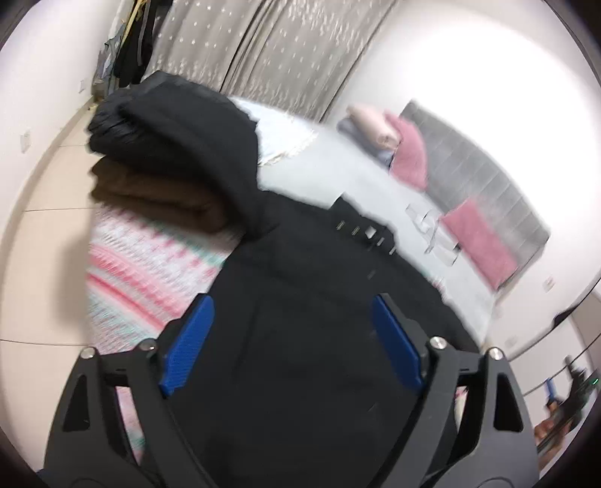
The surface at (151,227) vs the surface at (411,147), which is nearer the lens?
1: the surface at (411,147)
2: the surface at (151,227)
2
Which is closer to the camera if you compare the surface at (131,386) and the surface at (461,267)?
1: the surface at (131,386)
2: the surface at (461,267)
1
Identify whichever of the surface at (393,196) and the surface at (277,270) lies farther from the camera.
1: the surface at (393,196)
2: the surface at (277,270)
1
I want to know how far the surface at (153,263) is from the camera.
1: 67 cm
2: 101 cm
3: 30 cm
4: 45 cm
3
